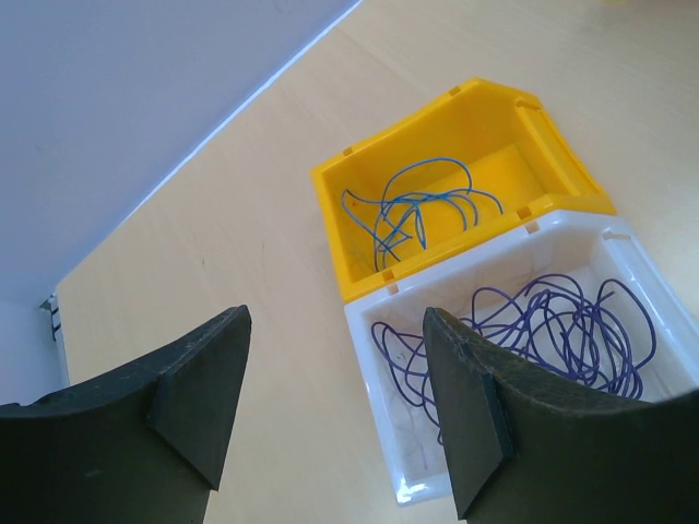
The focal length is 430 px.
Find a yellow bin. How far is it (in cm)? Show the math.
Position in the image: (492, 126)
Edge pixels: (325, 218), (563, 139)
Span in the image = sqrt((563 - 325)^2 + (218 - 139)^2) = 251 px
True span: about 17.8 cm
Distance = focal length * true span / span in the image = 430 * 17.8 / 251 = 30.5 cm
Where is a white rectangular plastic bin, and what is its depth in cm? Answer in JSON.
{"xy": [593, 248], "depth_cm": 26.7}
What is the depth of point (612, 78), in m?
0.336
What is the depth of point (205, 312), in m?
0.436
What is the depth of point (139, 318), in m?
0.478
